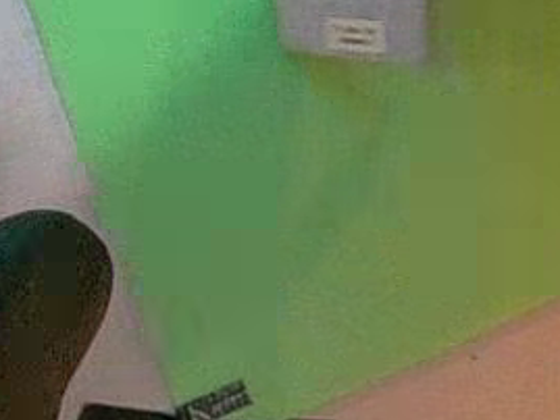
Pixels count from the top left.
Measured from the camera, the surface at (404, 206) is 13.3 in away.
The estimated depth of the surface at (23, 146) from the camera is 10.8 in.
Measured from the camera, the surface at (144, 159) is 11.4 in away.
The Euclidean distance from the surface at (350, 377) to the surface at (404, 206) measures 3.5 in.
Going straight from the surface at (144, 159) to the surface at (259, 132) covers 1.6 in.
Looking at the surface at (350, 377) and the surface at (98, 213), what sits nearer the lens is the surface at (98, 213).
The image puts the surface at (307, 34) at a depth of 11.0 in.
